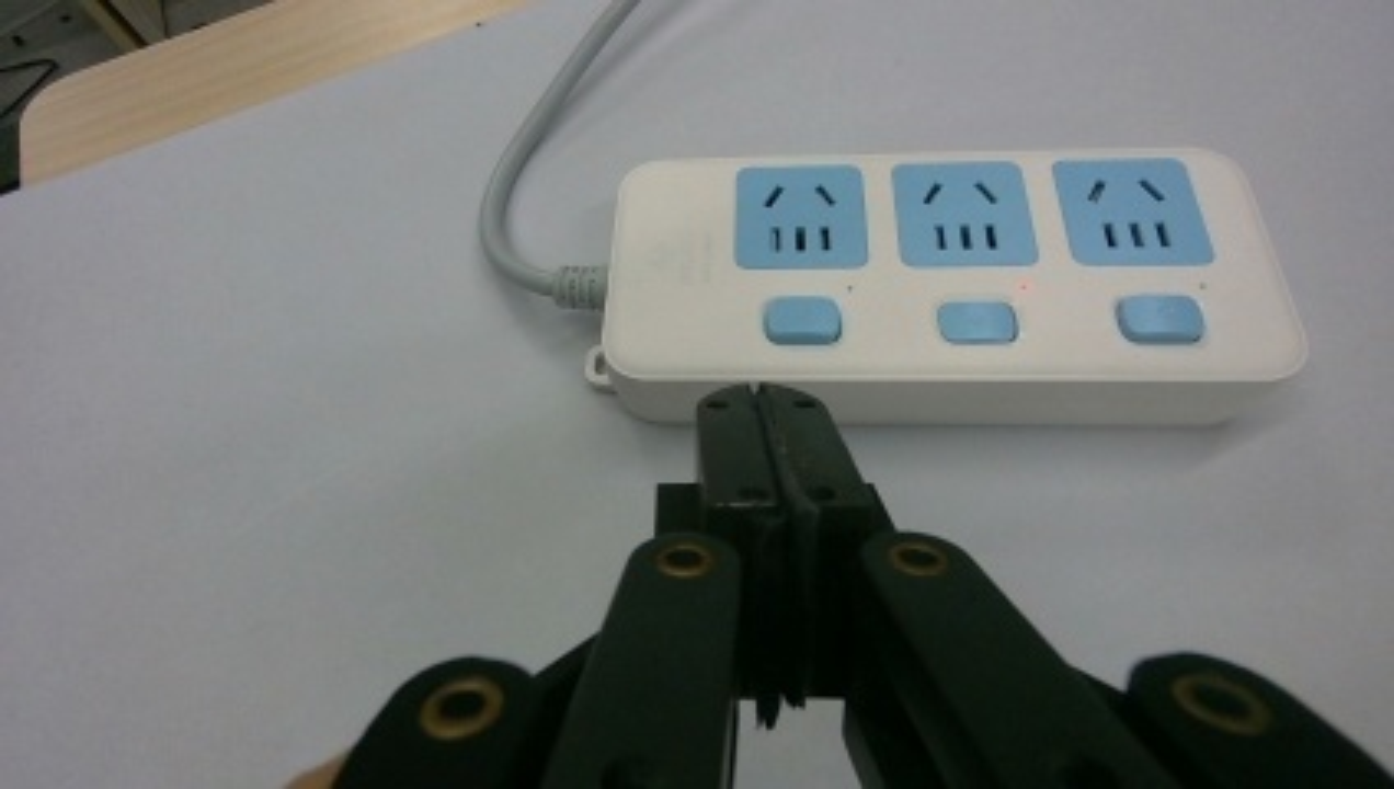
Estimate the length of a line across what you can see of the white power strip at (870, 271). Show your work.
Actual span ≈ 22.6 cm
Edges: (491, 180), (1296, 374)
Span in the image = √((1296 − 491)² + (374 − 180)²) = 828 px
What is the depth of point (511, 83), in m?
0.262
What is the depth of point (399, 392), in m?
0.209
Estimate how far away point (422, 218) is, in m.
0.237
